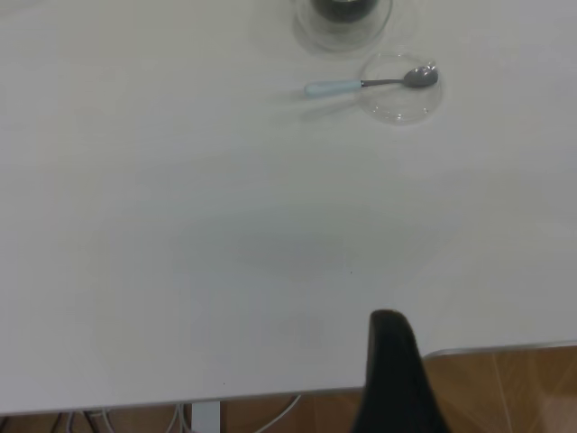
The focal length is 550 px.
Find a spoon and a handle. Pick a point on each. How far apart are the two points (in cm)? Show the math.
Spoon: pixel (425, 76), depth: about 57.4 cm
Handle: pixel (319, 89), depth: about 57.4 cm
Difference across the image: about 11.1 cm
Depth difference = 57.4 - 57.4 = 0.0 cm
Total distance = sqrt(difference across the image^2 + depth difference^2) = sqrt(11.1^2 + 0.0^2) = 11.1 cm
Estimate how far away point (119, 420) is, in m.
1.40
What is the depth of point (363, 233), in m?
0.51
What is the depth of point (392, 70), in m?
0.58
